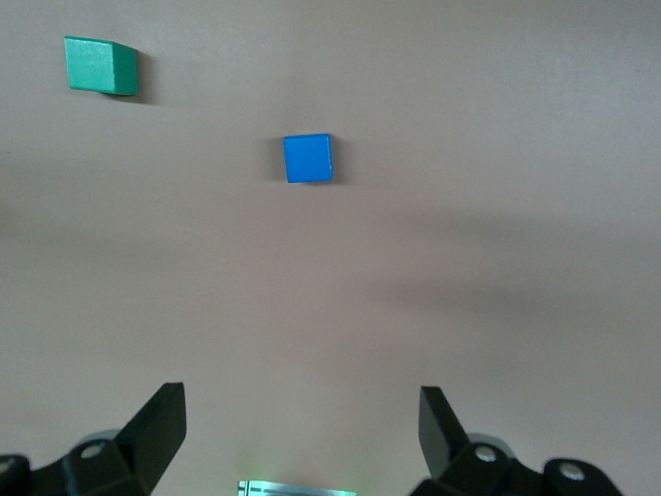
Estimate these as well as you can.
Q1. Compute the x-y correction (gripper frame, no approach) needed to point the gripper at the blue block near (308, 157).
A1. Shift 1.4cm to the left and 12.7cm up.

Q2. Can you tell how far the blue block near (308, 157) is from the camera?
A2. Depth: 43.3cm.

